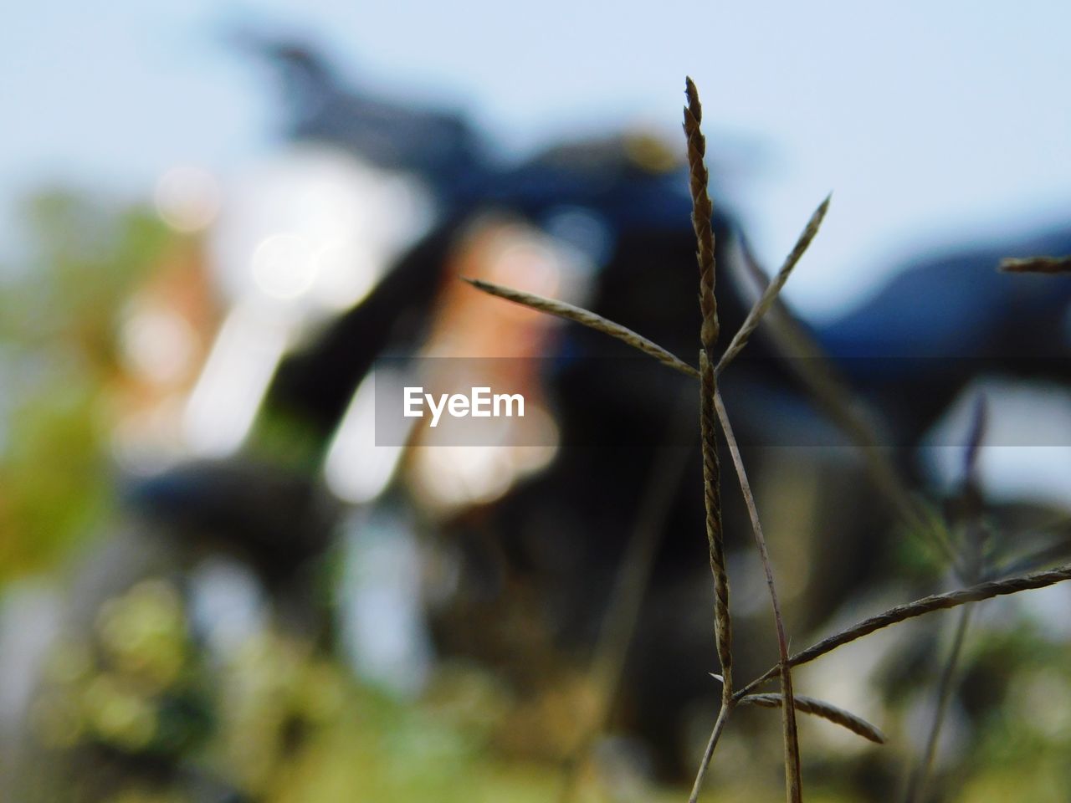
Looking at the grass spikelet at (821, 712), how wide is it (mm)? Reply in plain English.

I'd estimate 3 mm.

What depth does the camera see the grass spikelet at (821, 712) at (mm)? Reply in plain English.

Depth: 262 mm.

